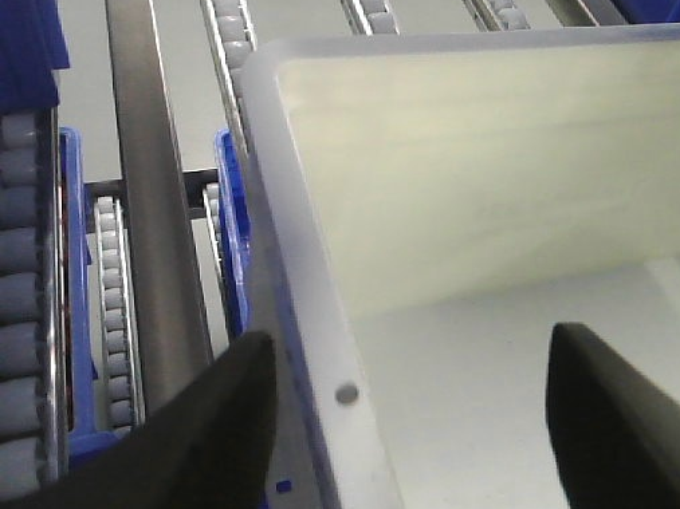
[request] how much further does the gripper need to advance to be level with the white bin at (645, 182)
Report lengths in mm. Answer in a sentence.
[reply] Along where the gripper points, the separation between its tips and the white bin at (645, 182) is 291 mm.
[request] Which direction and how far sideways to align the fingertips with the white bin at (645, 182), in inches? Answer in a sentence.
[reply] To line the gripper up with the white bin at (645, 182), it needs to move 5.9 in to the right.
